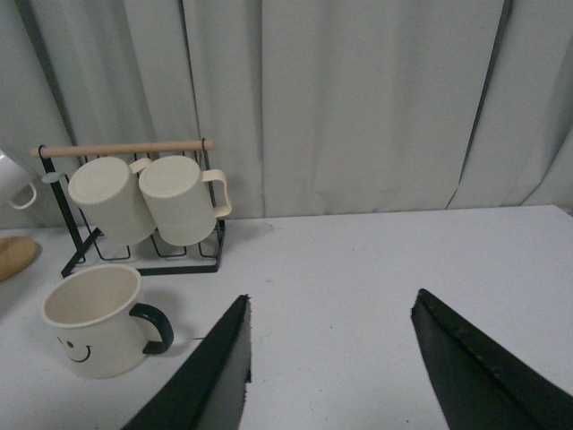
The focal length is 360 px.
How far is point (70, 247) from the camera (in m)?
0.58
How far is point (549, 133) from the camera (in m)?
0.56
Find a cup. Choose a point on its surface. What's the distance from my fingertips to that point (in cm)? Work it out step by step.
Where the fingertips would meet: pixel (314, 299), depth ≈ 10.0 cm
Cup: pixel (112, 315), depth ≈ 32.7 cm
Forward = object depth - fingertip depth = 32.7 - 10.0 = 22.7 cm
Right of the fingertips ≈ -16.9 cm
Down from the fingertips ≈ 6.7 cm
Total distance = sqrt(forward^2 + right^2 + down^2) = sqrt(22.7^2 + (-16.9)^2 + 6.7^2) = 29.1 cm
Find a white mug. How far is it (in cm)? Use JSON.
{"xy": [104, 188], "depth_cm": 41.8}
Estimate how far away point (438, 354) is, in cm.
8.4
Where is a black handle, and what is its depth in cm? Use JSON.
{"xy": [144, 311], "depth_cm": 34.5}
